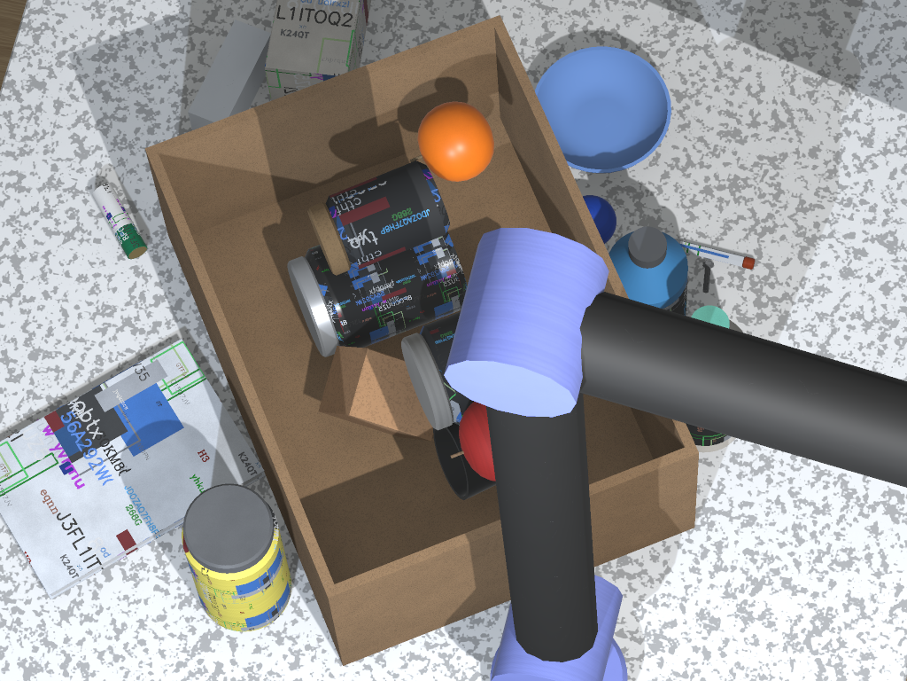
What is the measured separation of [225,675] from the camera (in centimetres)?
301.5

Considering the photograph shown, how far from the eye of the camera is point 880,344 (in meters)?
3.099

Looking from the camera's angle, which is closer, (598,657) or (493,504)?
(598,657)

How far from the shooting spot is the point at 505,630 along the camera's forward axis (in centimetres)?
287.2

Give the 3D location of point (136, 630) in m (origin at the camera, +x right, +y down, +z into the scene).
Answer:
(-0.250, 0.229, 3.032)

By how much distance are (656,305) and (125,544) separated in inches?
18.20

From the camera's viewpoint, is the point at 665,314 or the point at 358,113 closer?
the point at 665,314

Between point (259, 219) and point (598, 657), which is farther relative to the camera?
point (259, 219)

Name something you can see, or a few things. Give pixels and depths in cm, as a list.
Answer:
- bowl (605,108): 318.3 cm
- battery (120,221): 314.6 cm

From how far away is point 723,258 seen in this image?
3124mm

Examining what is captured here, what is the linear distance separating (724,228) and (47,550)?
61.1cm

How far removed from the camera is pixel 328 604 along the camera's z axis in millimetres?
2888

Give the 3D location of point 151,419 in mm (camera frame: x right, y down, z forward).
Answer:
(-243, 64, 3086)

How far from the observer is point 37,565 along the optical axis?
3043mm

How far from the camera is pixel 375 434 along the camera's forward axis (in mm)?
3083

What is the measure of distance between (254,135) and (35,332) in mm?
259

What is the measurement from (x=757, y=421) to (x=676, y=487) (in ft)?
2.067

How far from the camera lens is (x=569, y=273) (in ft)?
7.493
